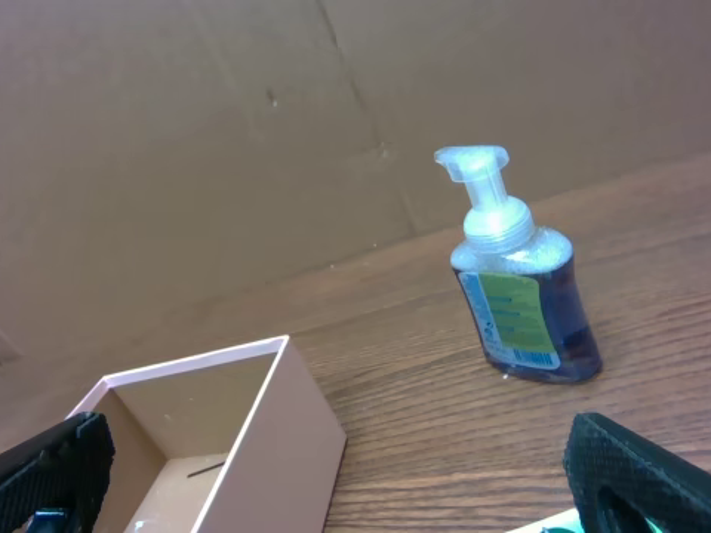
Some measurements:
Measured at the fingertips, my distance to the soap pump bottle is 23.5 centimeters.
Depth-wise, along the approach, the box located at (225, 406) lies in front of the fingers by 22.6 centimeters.
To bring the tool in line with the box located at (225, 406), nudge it left.
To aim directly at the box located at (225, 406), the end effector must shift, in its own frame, down.
